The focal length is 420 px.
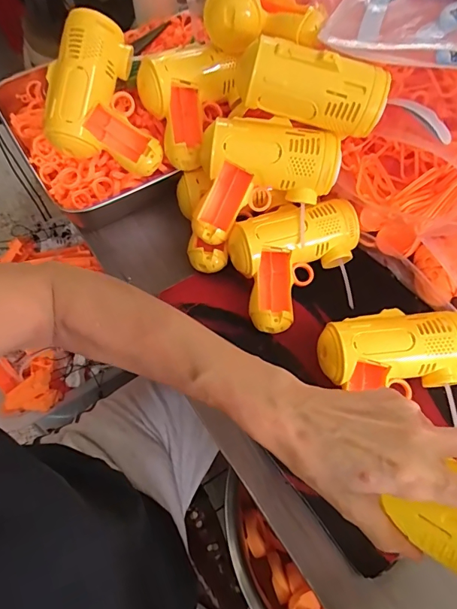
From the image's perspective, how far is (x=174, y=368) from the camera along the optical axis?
0.285m

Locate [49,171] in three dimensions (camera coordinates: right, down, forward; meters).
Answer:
(-0.199, -0.147, 0.471)

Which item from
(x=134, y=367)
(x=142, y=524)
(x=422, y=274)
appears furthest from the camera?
(x=422, y=274)

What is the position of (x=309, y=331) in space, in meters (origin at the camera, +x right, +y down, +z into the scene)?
(0.084, 0.030, 0.445)

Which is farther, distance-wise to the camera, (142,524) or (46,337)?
(142,524)

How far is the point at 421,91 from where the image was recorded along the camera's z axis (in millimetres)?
417

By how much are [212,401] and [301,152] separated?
25.3 cm

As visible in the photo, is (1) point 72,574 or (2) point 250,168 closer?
(1) point 72,574

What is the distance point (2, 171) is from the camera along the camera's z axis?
1.415 meters

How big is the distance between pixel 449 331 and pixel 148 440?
1.117ft

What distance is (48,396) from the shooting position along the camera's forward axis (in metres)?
0.593

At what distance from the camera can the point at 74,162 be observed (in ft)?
1.527

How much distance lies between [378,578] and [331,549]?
0.040 meters

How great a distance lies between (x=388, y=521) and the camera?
258 mm

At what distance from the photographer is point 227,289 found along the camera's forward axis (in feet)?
1.487

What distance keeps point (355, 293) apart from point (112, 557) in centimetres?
33.4

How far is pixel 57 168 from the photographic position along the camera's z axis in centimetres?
46.9

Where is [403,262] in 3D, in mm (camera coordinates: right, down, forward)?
(188, -45, 464)

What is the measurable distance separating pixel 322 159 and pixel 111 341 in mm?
260

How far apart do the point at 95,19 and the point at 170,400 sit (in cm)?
41.2

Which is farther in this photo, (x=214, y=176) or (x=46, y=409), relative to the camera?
(x=46, y=409)

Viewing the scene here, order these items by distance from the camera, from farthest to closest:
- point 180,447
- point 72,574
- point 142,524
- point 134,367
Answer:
point 180,447 > point 142,524 > point 134,367 > point 72,574

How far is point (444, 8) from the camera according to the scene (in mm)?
380
